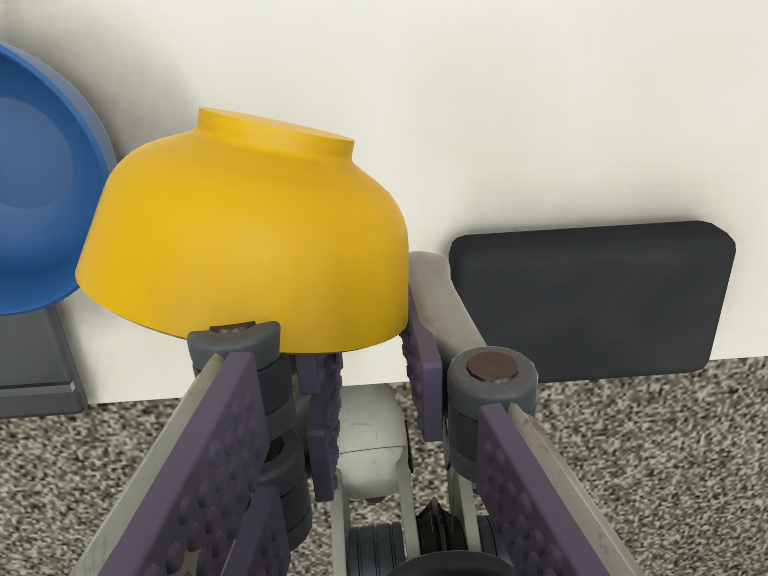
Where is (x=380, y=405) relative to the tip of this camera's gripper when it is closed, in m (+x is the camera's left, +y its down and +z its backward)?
(0.001, 0.137, -0.594)

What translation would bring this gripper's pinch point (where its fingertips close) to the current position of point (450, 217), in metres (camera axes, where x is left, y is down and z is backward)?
(-0.033, -0.039, -0.126)

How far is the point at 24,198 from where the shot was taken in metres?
0.24

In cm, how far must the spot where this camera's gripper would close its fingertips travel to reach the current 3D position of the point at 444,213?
13.5

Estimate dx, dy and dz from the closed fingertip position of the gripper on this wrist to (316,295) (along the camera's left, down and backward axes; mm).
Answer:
(7, -7, 40)

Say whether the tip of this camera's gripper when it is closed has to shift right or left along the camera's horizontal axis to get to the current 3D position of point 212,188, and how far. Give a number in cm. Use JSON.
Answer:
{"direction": "left", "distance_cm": 2.2}

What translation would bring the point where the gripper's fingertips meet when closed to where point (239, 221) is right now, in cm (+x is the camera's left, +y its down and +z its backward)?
(1.8, -1.8, 4.5)

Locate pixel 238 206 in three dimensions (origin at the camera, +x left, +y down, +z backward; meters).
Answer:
(0.022, -0.012, -0.088)

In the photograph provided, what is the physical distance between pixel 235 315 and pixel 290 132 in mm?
32

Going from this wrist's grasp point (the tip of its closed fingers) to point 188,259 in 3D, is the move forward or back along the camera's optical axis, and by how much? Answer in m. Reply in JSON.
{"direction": "back", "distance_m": 0.045}

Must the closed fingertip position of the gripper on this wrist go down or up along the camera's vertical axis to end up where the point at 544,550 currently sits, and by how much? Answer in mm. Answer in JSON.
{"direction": "down", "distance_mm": 24}

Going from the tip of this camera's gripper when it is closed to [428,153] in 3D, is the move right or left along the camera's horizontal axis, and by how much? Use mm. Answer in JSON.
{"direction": "right", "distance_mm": 22}

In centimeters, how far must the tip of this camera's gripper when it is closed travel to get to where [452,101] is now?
13.6

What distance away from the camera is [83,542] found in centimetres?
156.8

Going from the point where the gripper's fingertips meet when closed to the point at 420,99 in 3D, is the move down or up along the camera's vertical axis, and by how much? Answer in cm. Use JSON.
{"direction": "up", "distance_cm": 8.3}

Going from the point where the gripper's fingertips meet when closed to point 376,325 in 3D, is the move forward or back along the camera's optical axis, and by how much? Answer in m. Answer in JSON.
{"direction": "back", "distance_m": 0.031}

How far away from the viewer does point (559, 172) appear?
252 millimetres

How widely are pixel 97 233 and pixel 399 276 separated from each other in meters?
0.05

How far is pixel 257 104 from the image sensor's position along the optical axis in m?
0.23

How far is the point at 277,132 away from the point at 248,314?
0.03 m
